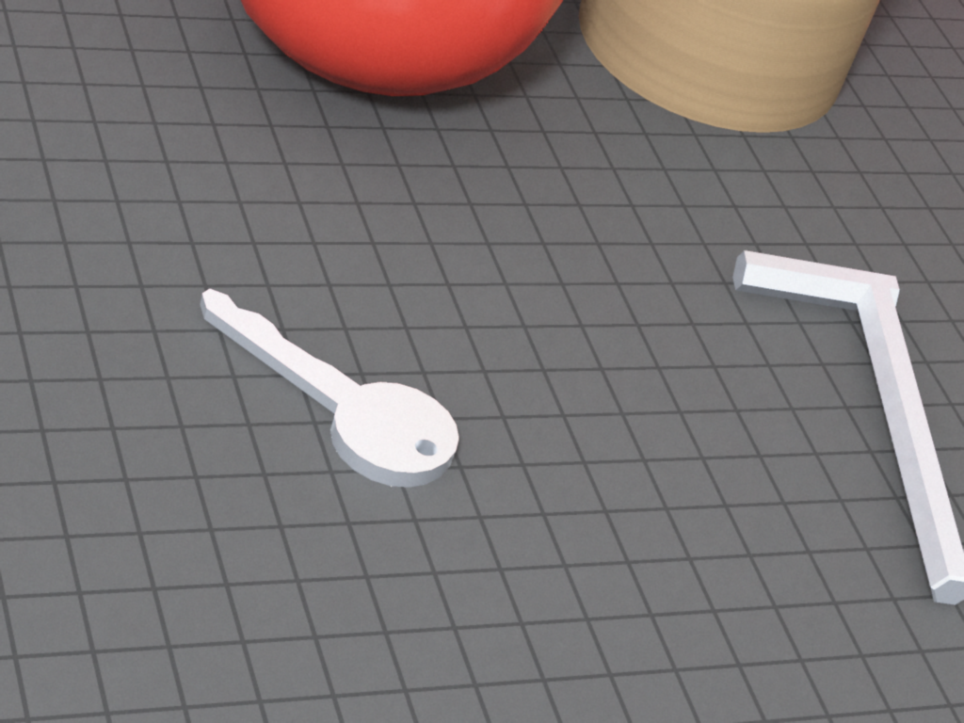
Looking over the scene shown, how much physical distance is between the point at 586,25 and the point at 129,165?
118 mm

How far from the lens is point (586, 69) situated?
496 millimetres

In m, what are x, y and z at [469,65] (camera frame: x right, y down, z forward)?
(-0.002, -0.056, 0.447)

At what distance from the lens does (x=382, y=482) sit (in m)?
0.388

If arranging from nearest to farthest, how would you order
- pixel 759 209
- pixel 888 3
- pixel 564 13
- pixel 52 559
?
pixel 52 559, pixel 759 209, pixel 564 13, pixel 888 3

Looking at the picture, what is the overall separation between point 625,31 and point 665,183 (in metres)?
0.038

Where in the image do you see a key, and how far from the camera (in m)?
(364, 414), 0.394 m

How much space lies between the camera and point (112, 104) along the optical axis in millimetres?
445

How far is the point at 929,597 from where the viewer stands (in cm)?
40.3

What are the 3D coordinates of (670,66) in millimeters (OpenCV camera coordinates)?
(39, -61, 487)

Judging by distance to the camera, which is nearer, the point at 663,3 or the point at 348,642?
the point at 348,642

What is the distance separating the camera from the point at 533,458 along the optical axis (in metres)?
0.403

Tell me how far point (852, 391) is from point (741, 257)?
0.035m

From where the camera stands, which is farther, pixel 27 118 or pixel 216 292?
pixel 27 118

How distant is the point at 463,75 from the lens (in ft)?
1.479

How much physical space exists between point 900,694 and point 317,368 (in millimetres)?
112

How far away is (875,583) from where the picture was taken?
0.402 metres

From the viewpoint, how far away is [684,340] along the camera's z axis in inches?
17.21
